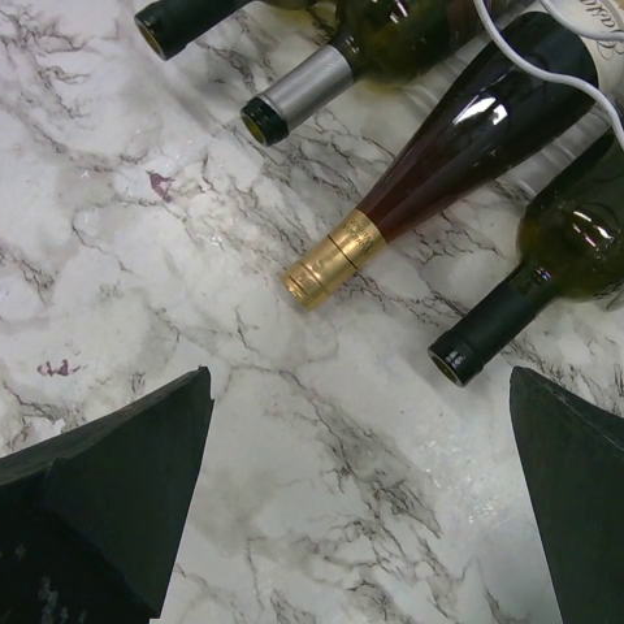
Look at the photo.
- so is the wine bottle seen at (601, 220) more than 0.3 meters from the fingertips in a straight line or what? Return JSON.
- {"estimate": false}
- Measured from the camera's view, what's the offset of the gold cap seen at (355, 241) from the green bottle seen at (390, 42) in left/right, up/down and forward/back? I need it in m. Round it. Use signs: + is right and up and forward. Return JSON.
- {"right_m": -0.02, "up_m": -0.12, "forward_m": -0.01}
